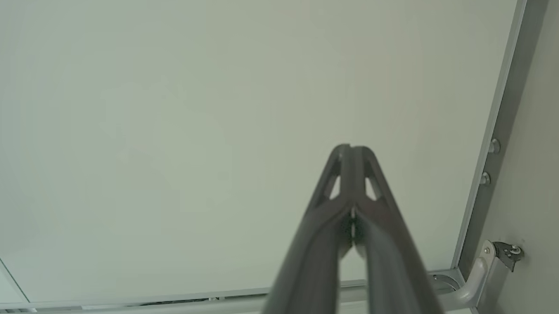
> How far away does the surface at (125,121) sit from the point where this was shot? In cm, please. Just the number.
71.9
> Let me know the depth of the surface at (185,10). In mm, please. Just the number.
605
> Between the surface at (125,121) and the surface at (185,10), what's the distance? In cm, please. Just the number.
25.3
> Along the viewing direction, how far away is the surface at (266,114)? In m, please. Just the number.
0.706
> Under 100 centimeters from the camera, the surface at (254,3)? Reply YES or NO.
YES
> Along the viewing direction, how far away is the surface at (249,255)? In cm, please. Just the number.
92.0
